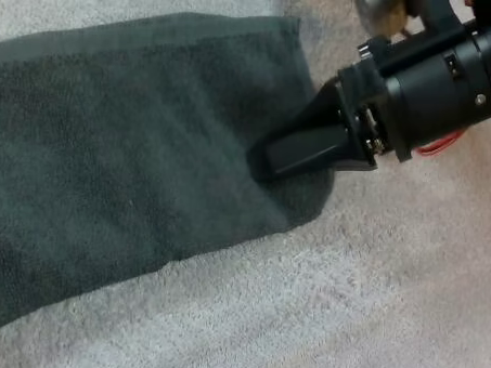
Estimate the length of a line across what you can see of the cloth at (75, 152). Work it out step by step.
Actual span ≈ 14.4 cm
Edges: (49, 33), (104, 284)
Span in pixels = sqrt((104 - 49)^2 + (284 - 33)^2) = 257 px
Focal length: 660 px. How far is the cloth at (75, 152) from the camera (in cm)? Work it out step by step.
Depth = focal length * actual span / span in pixels = 660 * 14.4 / 257 = 37.0 cm
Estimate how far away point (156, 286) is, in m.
0.375
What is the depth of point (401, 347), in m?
0.459
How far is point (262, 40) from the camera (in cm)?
44.7
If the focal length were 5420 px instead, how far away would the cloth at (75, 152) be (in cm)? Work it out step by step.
Depth = focal length * actual span / span in pixels = 5420 * 14.4 / 257 = 303.7 cm
